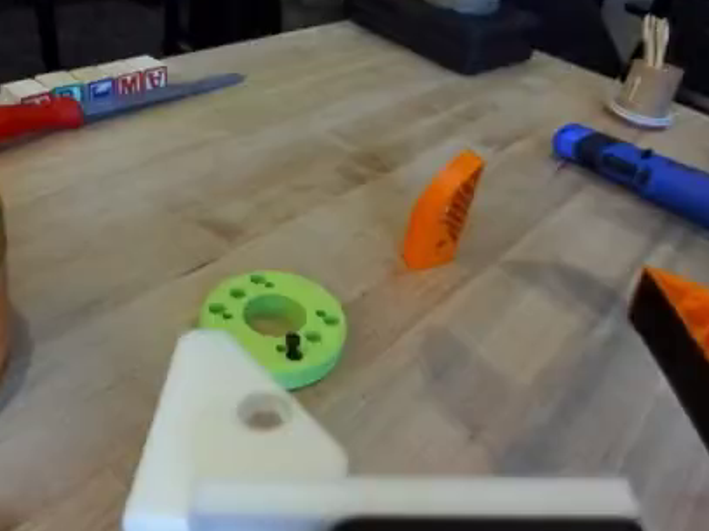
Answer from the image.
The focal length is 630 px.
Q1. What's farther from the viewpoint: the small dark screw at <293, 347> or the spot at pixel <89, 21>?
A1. The spot at pixel <89, 21>

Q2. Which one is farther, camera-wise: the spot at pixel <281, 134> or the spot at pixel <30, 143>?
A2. The spot at pixel <281, 134>

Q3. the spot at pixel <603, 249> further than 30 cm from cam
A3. Yep

